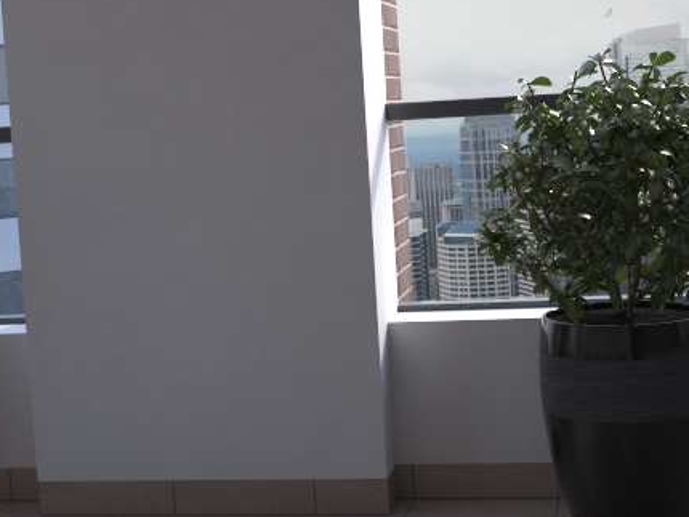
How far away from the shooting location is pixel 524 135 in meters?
4.00

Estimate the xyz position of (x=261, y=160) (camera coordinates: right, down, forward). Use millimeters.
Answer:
(-221, -263, 3801)

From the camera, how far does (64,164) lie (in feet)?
12.8

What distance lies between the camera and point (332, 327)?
3.82m

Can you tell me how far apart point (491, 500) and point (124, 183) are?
1.33 meters

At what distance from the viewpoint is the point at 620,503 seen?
344 centimetres

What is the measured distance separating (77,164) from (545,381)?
1.40 m

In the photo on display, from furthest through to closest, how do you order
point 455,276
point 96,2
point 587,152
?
point 455,276 → point 96,2 → point 587,152

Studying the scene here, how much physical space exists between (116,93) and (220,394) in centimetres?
87

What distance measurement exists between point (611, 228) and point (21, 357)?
69.4 inches

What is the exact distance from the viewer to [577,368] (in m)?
3.42

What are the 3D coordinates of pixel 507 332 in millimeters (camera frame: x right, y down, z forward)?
(443, 200, 3882)

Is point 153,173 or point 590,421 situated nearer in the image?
point 590,421

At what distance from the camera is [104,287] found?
12.9 ft

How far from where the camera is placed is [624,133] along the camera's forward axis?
10.4 feet

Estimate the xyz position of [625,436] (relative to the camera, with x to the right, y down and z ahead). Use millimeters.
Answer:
(667, 421, 3389)

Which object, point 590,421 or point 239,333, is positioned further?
point 239,333

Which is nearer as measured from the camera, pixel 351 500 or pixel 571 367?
pixel 571 367

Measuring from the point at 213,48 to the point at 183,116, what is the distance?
200mm

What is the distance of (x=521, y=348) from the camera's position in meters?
3.88

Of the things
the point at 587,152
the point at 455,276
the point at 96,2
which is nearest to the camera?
the point at 587,152

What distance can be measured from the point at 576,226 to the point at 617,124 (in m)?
0.37

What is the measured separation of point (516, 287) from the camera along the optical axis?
160 inches
